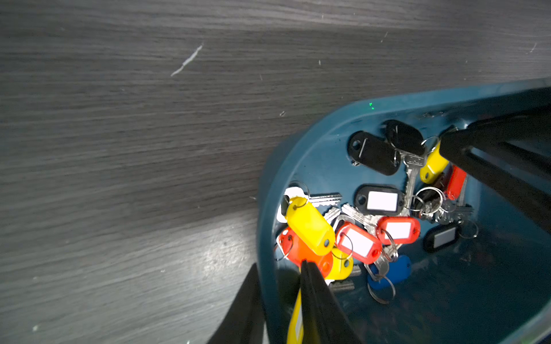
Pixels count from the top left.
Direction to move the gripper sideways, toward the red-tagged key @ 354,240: right.
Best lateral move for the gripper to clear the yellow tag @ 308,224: left.
